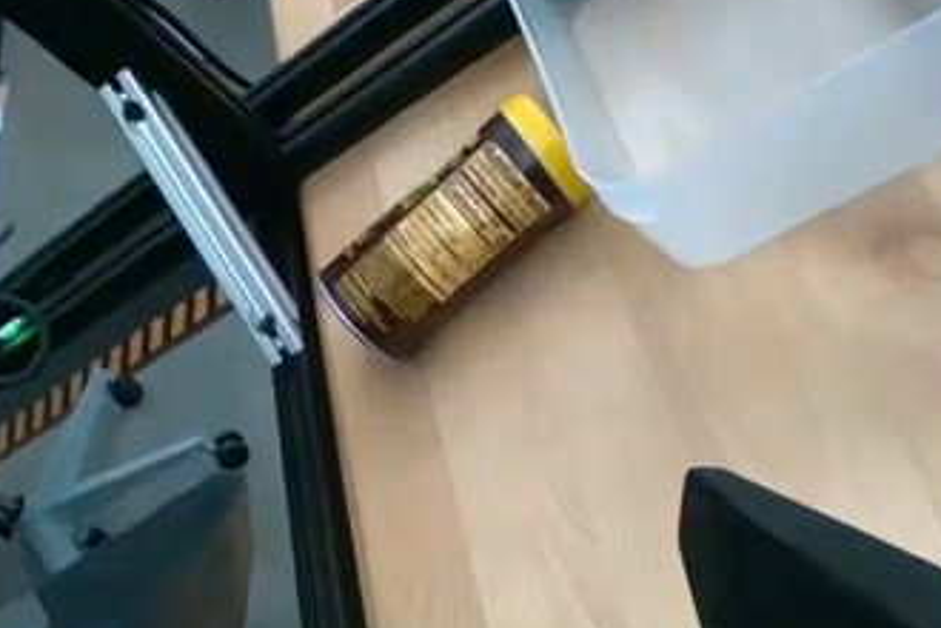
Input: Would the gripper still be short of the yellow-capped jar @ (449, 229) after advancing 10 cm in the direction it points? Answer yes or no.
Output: yes
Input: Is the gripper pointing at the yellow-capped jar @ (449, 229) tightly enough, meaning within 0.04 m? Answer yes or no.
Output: yes
